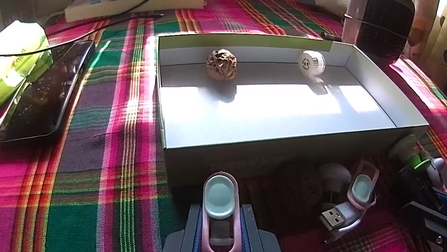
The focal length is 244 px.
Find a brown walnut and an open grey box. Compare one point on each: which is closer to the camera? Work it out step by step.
Brown walnut: pixel (221, 64), depth ~ 20.8 cm
Open grey box: pixel (283, 153), depth ~ 14.7 cm
Compare the depths: 14.7 < 20.8
Closer to the camera: open grey box
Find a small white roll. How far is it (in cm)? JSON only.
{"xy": [311, 63], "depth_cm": 23.4}
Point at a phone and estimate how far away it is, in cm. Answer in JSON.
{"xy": [46, 94], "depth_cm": 18.3}
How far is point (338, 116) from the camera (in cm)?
21.2
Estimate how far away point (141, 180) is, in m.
0.15
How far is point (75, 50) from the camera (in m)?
0.23
